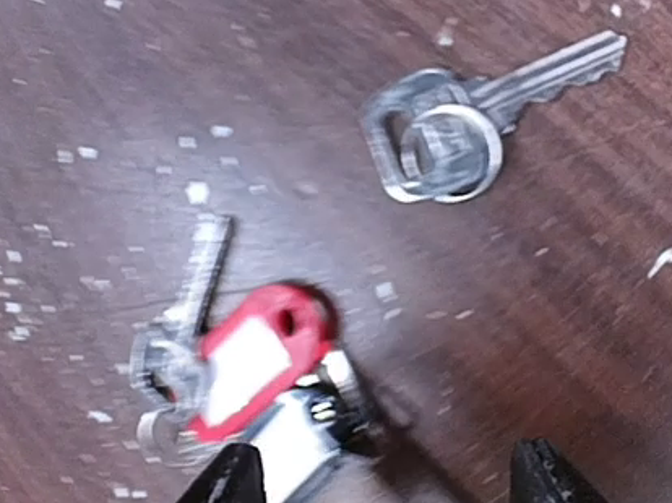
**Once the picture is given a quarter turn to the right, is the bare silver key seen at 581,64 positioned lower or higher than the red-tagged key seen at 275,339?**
lower

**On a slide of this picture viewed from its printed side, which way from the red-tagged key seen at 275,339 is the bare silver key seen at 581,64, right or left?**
right

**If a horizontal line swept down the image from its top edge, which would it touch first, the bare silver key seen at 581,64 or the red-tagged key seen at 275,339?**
the bare silver key

